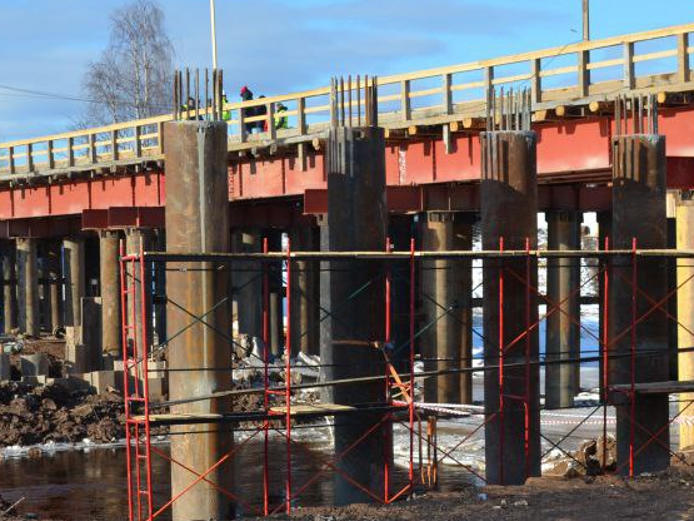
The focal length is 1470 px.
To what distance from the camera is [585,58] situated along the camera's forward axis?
21572 mm

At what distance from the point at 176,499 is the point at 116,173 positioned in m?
20.3

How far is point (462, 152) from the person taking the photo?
24703mm

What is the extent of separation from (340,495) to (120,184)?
19.0m

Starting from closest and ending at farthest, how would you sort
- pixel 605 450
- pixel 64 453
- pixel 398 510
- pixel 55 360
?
pixel 398 510 → pixel 605 450 → pixel 64 453 → pixel 55 360

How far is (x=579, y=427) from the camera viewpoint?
80.8 ft

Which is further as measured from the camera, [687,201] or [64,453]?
[64,453]

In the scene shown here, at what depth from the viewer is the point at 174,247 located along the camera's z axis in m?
15.9

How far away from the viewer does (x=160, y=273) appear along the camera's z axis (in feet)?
114

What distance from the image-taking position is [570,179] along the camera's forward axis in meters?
26.2

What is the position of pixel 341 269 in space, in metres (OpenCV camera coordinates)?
(-0.06, 0.11, 17.31)

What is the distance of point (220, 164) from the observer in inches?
637

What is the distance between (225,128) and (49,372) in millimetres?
13197

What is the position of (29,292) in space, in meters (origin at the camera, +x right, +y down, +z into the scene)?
(-8.71, 0.88, 40.22)

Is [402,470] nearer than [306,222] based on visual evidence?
Yes

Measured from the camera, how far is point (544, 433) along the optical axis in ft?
80.3

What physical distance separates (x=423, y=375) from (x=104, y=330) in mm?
15652

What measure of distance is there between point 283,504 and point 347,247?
3.52 m

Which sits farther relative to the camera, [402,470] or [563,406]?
[563,406]

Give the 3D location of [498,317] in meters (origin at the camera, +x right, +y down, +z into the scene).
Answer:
(1.78, 0.67, 17.24)

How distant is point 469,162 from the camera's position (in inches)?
966

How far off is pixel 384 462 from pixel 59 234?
23484 millimetres

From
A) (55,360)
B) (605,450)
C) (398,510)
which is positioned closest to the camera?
(398,510)
